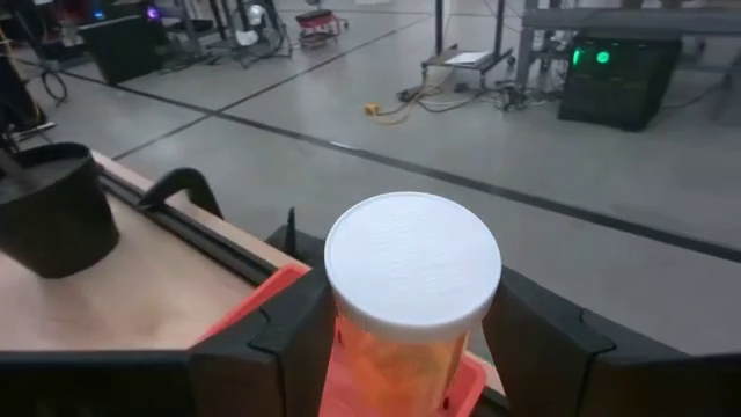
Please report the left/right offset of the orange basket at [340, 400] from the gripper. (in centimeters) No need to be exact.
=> left 3
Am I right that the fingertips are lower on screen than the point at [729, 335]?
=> no
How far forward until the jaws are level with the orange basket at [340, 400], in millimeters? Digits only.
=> 85
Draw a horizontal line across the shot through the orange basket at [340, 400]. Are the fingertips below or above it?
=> above
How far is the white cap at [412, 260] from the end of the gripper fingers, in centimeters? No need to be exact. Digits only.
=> 2
